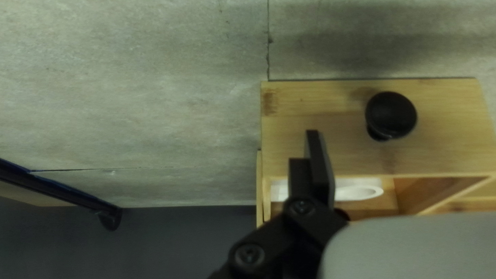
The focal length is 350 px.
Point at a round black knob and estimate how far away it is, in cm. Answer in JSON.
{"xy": [391, 114], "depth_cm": 20.6}
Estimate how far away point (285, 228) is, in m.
0.10
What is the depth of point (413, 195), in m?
0.34
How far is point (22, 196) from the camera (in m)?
0.62
